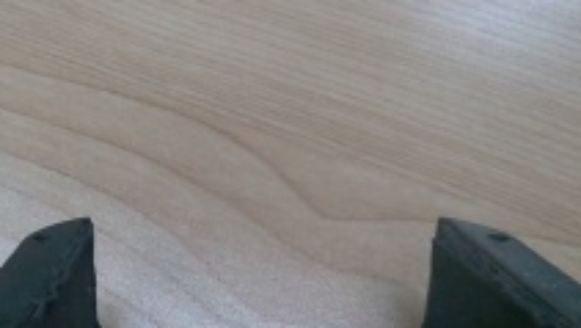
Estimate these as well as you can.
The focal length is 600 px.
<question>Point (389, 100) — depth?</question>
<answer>The picture puts point (389, 100) at a depth of 14.3 centimeters.</answer>
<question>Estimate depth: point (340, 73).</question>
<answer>Point (340, 73) sits 14.7 centimeters from the camera.</answer>
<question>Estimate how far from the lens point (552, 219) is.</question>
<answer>From the lens, point (552, 219) is about 12.9 centimeters away.</answer>
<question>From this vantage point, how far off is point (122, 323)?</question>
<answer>Looking through the camera, point (122, 323) is about 10.4 centimeters away.</answer>
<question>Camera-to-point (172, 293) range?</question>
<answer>The scene depth at point (172, 293) is 10.9 centimeters.</answer>
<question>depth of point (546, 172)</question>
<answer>Point (546, 172) appears at a camera distance of 13.6 centimeters.</answer>
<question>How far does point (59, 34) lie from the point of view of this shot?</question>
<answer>The picture puts point (59, 34) at a depth of 14.6 centimeters.</answer>
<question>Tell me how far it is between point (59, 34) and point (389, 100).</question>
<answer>The segment joining point (59, 34) and point (389, 100) has a length of 8.1 centimeters.</answer>
